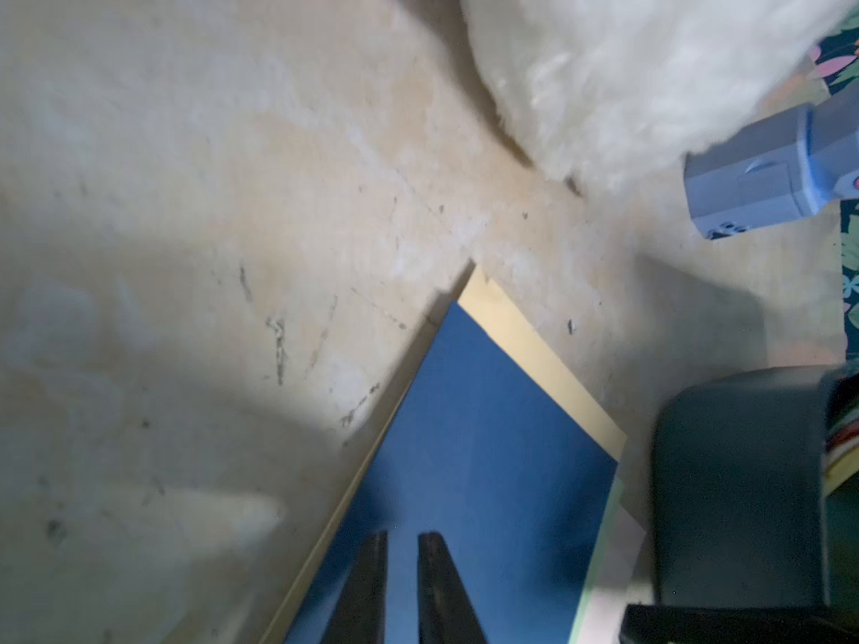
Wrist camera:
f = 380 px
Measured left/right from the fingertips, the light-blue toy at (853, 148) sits 22.6 centimetres right.
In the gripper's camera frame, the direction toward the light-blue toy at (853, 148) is up.
